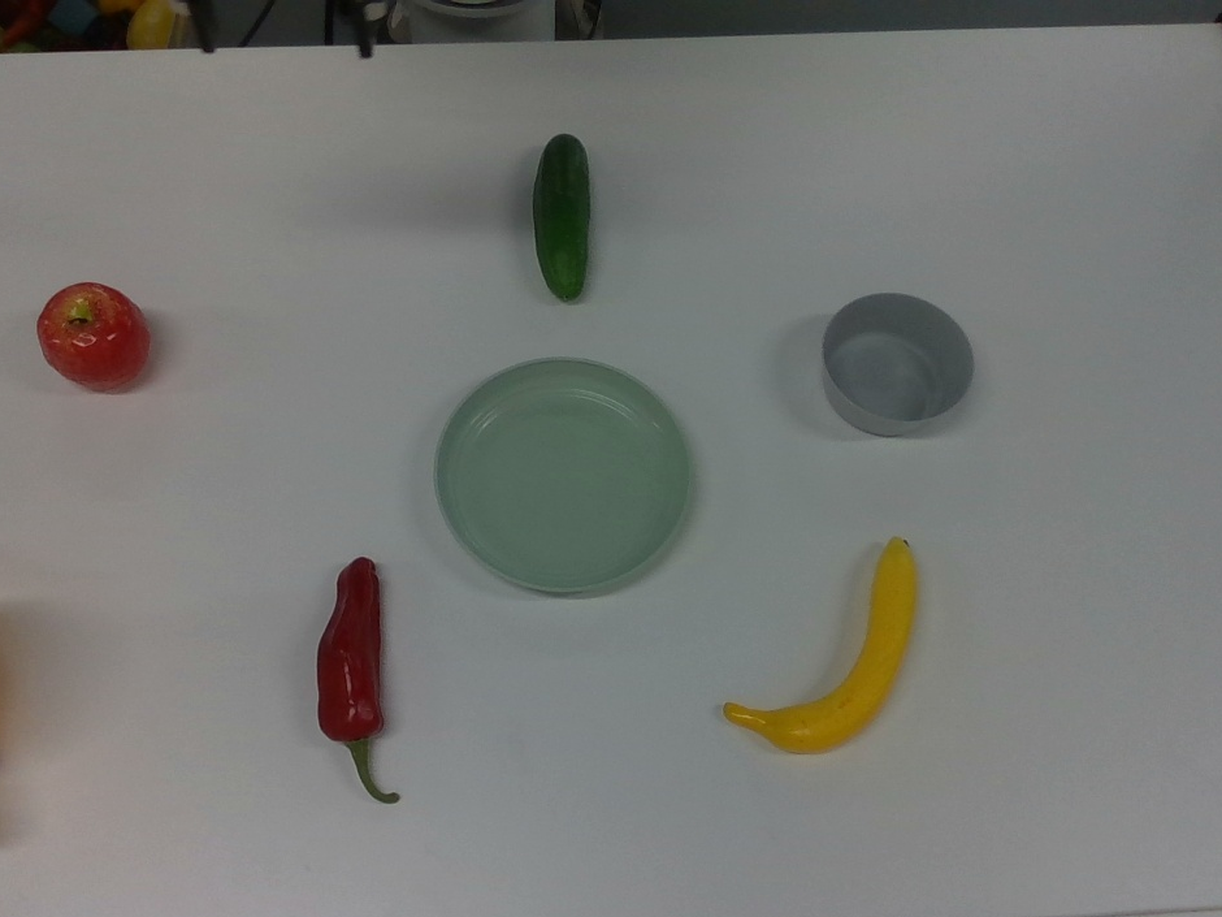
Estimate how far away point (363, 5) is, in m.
0.644
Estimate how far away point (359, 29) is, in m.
0.659
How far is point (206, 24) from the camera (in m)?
0.668
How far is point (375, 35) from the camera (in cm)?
66.8
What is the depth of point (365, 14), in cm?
65.5
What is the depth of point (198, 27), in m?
0.663
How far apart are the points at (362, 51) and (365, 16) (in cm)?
2.2
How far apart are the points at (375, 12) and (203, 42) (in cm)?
10.5
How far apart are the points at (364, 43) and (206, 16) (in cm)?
9.3
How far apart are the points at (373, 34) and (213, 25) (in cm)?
9.8
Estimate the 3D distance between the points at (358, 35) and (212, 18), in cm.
9.0
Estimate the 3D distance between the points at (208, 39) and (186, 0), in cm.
2.7
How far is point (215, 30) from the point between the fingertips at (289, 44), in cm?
4.4
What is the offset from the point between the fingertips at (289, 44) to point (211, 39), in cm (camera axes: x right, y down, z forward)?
-4.3, 0.0, -0.9
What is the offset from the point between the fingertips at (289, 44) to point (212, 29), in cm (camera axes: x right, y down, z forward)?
-4.3, -0.7, -0.7
